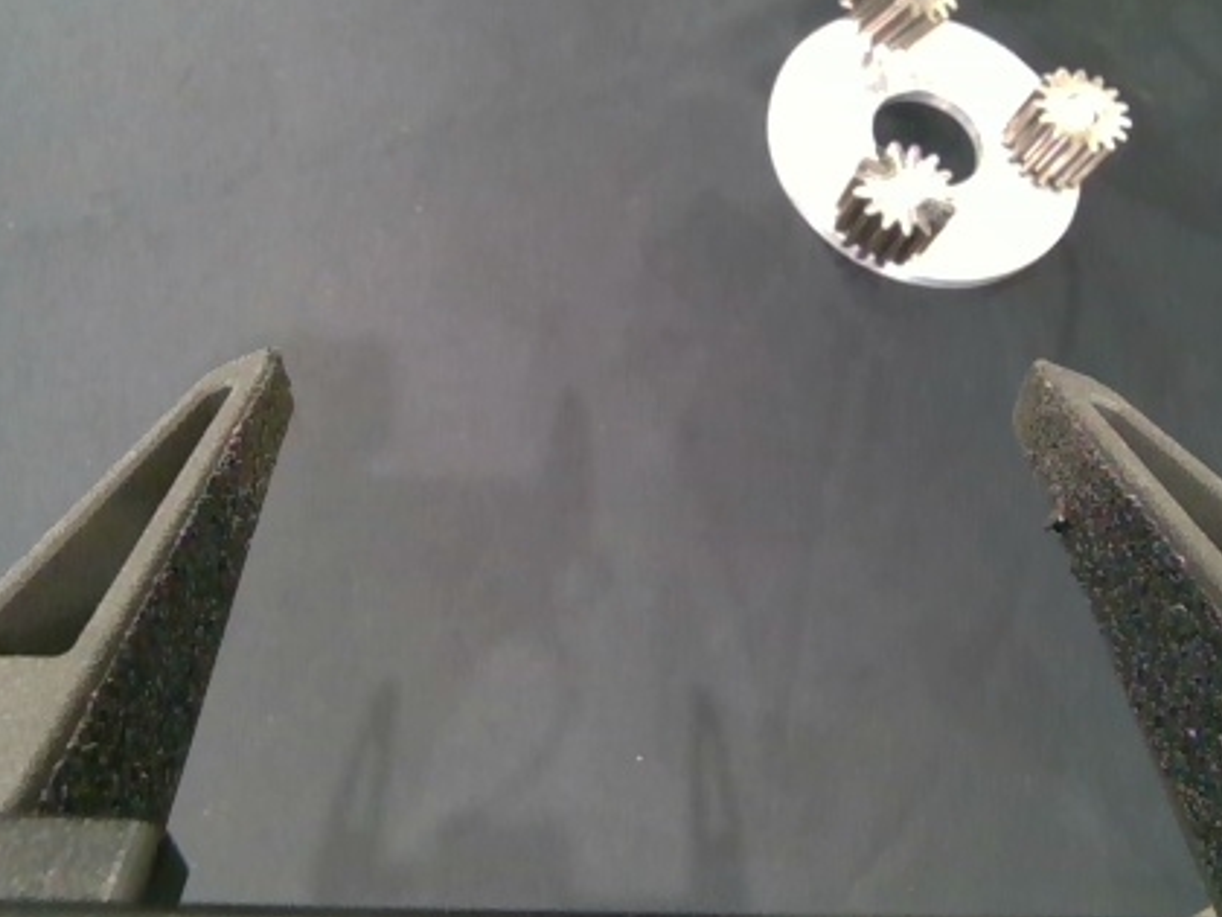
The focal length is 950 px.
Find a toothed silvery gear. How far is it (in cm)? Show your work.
Position in the image: (1063, 132)
Edges: (1030, 100), (1102, 159)
Size in pixels = sqrt((1102 - 1030)^2 + (159 - 100)^2) = 93 px
True size ≈ 2.2 cm
Depth = focal length * true size / size in pixels = 950 * 2.2 / 93 = 22.5 cm
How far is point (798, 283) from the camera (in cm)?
38.2
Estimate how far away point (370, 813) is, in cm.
29.2
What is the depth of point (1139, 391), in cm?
38.2
